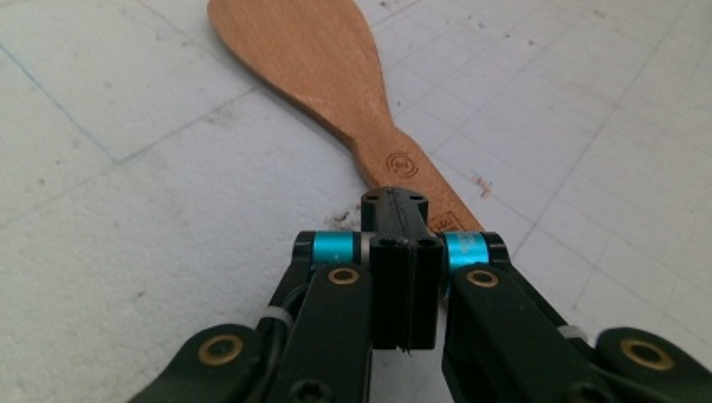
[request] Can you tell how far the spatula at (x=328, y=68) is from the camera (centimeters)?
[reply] 16.6 cm
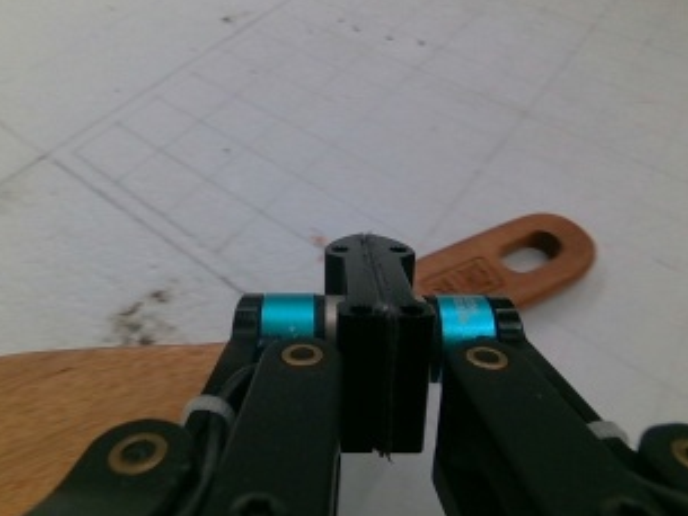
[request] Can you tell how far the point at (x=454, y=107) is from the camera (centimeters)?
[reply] 19.1 cm
